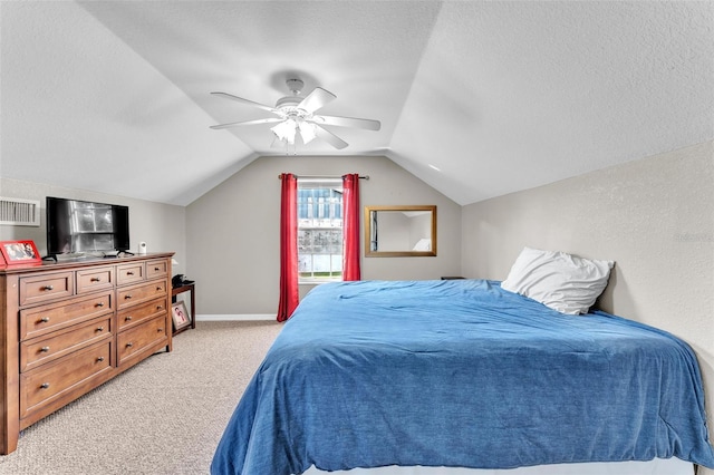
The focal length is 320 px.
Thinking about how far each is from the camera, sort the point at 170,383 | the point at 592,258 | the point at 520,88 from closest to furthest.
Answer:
the point at 520,88 → the point at 592,258 → the point at 170,383

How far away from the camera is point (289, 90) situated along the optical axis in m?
2.45

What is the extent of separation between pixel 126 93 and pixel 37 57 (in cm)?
53

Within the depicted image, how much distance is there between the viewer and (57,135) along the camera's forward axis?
2270 millimetres

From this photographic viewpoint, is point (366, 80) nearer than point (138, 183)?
Yes

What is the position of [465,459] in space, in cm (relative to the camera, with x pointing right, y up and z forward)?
(48, -97, 139)

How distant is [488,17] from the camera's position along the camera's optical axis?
1.53 meters

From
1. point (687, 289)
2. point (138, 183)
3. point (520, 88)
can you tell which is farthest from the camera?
point (138, 183)

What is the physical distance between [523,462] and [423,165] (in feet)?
10.9

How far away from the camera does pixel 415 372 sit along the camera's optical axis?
4.66 feet

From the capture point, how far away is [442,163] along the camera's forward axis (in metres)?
3.64

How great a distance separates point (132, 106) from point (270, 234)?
8.38 ft

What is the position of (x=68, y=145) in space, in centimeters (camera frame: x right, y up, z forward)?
(-218, 70, 241)

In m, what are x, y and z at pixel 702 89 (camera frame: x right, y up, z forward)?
(1.44, 0.62, 1.33)

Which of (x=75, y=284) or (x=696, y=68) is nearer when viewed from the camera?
(x=696, y=68)

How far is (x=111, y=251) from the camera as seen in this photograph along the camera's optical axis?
3.09m

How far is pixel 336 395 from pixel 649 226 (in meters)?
1.93

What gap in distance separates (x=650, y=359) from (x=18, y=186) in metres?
4.14

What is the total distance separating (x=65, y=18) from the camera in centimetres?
160

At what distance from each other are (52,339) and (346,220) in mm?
3305

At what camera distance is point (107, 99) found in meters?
2.21

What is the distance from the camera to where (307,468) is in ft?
4.49

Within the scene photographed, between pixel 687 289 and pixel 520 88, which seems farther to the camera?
pixel 520 88
